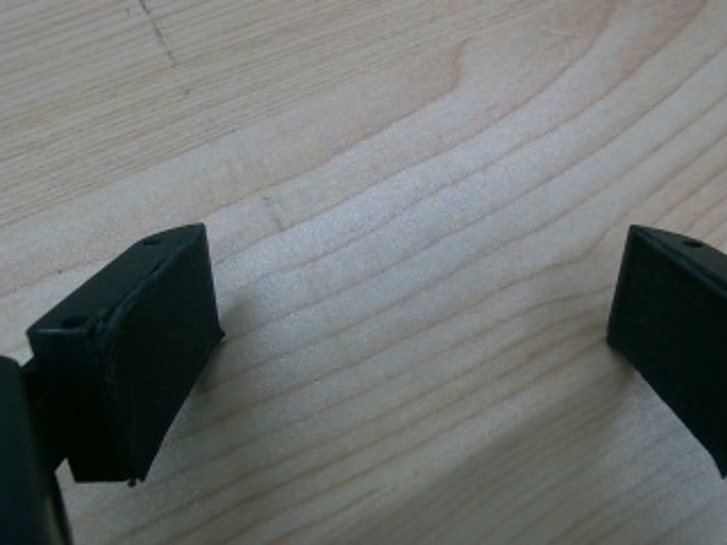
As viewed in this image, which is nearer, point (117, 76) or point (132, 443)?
point (132, 443)

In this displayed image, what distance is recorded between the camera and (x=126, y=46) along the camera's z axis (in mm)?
136

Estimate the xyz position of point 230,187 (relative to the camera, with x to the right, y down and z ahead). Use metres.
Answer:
(-0.032, -0.020, 0.119)

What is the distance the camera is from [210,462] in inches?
3.76

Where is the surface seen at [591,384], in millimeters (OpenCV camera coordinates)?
(47, 23, 99)

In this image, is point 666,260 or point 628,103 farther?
point 628,103

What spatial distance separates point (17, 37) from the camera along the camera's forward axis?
0.451 feet

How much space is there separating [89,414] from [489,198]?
91mm

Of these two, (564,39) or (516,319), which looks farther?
(564,39)

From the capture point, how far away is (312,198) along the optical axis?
0.12 metres

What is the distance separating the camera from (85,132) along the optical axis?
125 mm

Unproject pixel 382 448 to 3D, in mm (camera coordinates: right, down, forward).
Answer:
(4, 34, 96)

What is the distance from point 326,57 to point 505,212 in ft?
0.21

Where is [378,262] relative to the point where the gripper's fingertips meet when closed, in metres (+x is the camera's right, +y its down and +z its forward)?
(-0.006, 0.002, 0.003)

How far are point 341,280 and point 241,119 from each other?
0.169 ft

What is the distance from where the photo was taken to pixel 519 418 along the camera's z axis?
0.318ft

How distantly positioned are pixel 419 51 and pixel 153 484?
0.12 meters

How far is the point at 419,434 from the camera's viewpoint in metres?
0.10

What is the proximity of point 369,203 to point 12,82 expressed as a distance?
10.0 centimetres

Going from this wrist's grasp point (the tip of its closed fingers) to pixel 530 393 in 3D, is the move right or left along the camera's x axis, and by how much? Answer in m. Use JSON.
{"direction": "right", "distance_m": 0.025}

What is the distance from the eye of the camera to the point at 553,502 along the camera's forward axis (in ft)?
0.30

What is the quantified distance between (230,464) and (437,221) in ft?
0.22

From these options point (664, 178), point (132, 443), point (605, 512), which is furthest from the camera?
point (664, 178)

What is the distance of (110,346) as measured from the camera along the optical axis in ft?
0.21

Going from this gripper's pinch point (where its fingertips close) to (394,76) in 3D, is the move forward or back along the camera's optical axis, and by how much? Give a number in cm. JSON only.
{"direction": "forward", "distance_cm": 2.4}

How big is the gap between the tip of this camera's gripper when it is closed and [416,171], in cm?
2.4

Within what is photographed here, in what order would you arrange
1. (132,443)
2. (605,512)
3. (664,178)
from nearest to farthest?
(132,443) → (605,512) → (664,178)
